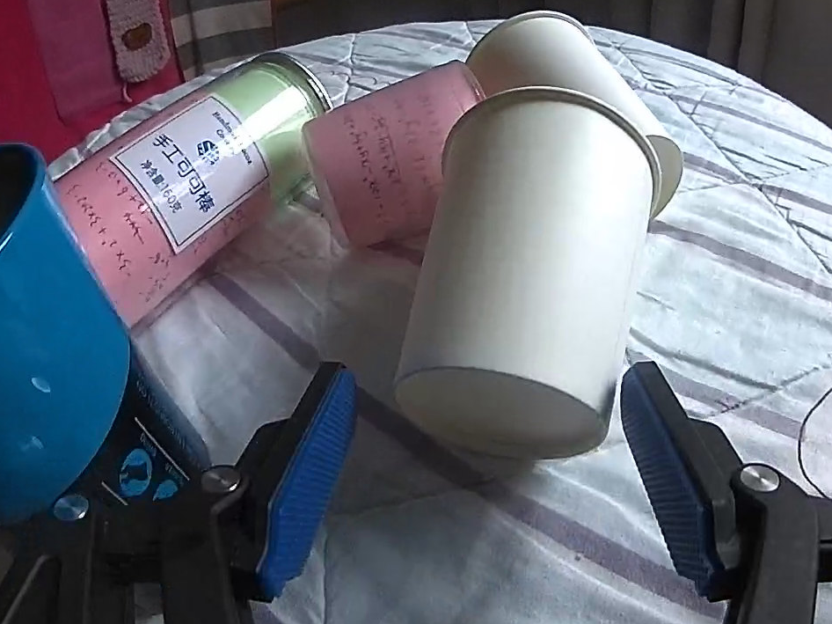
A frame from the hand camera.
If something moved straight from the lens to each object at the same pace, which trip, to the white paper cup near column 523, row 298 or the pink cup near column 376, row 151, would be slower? The pink cup.
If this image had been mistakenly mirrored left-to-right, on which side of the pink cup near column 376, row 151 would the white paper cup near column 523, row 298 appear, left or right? Left.
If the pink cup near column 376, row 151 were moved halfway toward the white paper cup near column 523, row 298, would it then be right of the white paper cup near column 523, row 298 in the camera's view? No.
